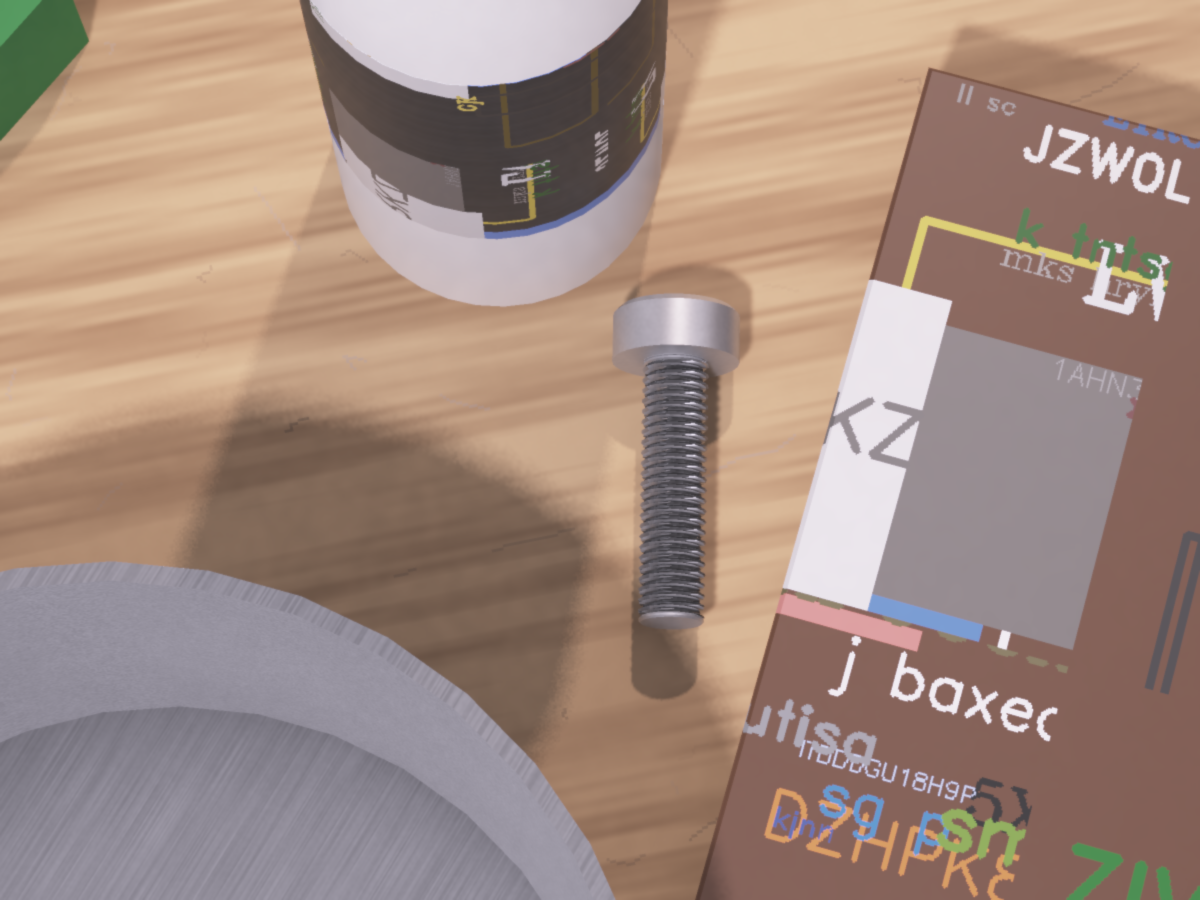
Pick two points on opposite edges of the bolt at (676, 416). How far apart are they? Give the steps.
Real span ≈ 5.9 cm
Edge pixels: (676, 293), (676, 628)
Span in the image = 628 − 293 = 335 px
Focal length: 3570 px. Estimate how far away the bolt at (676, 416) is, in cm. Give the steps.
Depth = focal length × real span ÷ span in the image = 3570 × 5.9 ÷ 335 = 62.9 cm
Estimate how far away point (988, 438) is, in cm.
60.8
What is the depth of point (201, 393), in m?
0.650
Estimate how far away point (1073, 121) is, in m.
0.623
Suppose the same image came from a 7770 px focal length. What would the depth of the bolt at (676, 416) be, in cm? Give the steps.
Depth = focal length × real span ÷ span in the image = 7770 × 5.9 ÷ 335 = 136.8 cm
